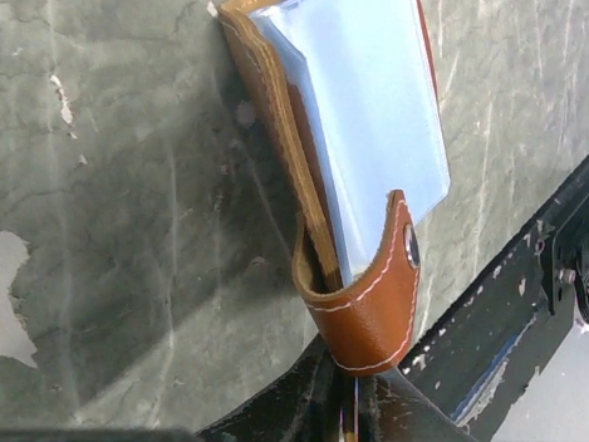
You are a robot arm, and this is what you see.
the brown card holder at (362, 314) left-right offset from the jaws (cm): right: 0.4
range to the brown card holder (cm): 10.4
